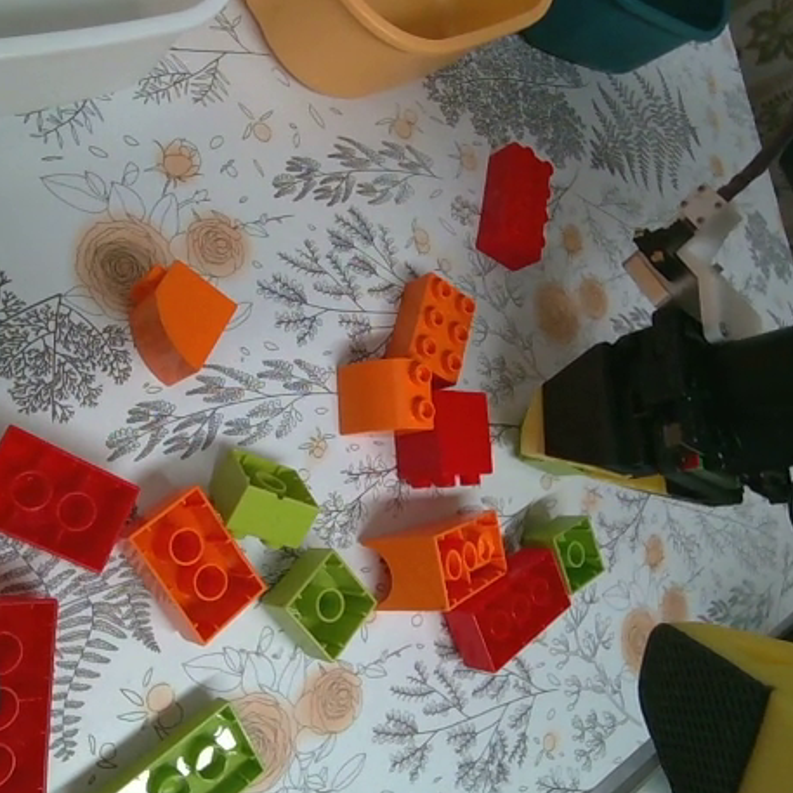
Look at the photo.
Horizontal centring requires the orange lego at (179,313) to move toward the right.
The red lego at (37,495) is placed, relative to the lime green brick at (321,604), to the left in this shot.
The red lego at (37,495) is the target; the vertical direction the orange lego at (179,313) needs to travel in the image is down.
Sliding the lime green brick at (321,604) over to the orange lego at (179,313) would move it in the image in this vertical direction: up.
